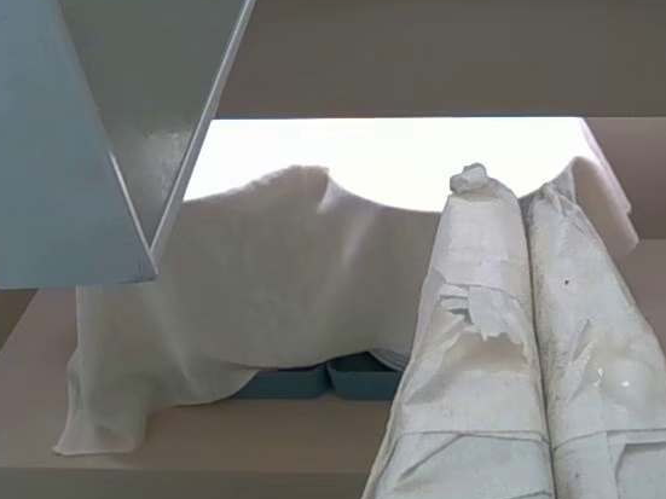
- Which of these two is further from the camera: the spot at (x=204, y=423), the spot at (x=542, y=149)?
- Given the spot at (x=204, y=423) and the spot at (x=542, y=149), the farther one from the lens is the spot at (x=204, y=423).
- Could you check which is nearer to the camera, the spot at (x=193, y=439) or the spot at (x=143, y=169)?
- Depth-wise, of the spot at (x=193, y=439) and the spot at (x=143, y=169), the nearer is the spot at (x=143, y=169).
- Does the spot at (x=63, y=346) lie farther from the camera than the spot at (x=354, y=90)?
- Yes
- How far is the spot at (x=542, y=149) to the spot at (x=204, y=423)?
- The spot at (x=204, y=423) lies at a distance from the spot at (x=542, y=149) of about 44.0 cm.
